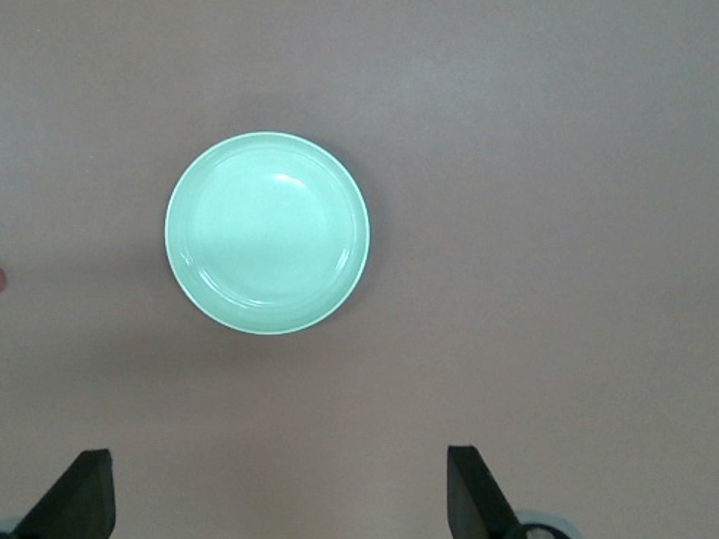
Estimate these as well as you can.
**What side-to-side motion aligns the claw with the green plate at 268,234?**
Left 3.5 centimetres

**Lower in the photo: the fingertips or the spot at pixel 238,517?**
The spot at pixel 238,517

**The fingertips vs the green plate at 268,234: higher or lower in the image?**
Lower

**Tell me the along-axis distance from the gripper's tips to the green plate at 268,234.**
Around 41.5 centimetres

